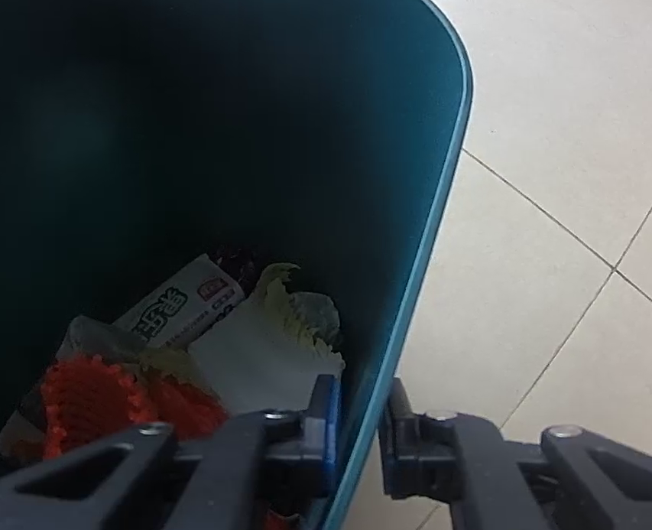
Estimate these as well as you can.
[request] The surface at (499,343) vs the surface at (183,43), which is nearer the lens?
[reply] the surface at (183,43)
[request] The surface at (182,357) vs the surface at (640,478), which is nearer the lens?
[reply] the surface at (640,478)
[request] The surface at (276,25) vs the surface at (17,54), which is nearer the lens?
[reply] the surface at (276,25)
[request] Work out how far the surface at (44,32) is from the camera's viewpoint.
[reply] 22.0 centimetres
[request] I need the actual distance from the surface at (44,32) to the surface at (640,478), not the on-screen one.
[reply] 26.5 centimetres
